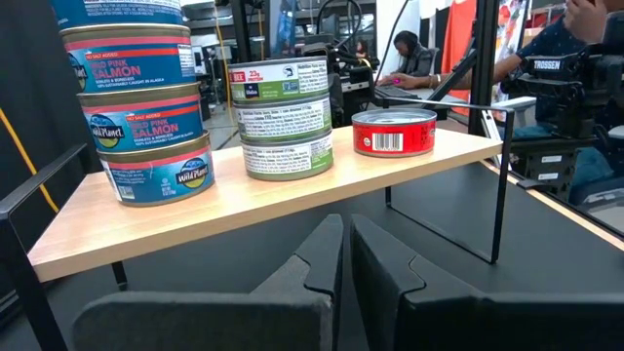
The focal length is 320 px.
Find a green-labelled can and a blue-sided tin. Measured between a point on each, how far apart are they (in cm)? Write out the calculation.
Green-labelled can: pixel (278, 161), depth: about 26.6 cm
Blue-sided tin: pixel (159, 175), depth: about 23.7 cm
Difference across the image: about 8.8 cm
Depth difference = 26.6 - 23.7 = 2.9 cm
Distance = sqrt(difference across the image^2 + depth difference^2) = sqrt(8.8^2 + 2.9^2) = 9.3 cm
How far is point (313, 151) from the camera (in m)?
0.27
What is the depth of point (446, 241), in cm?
43.2
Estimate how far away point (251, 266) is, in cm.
41.0
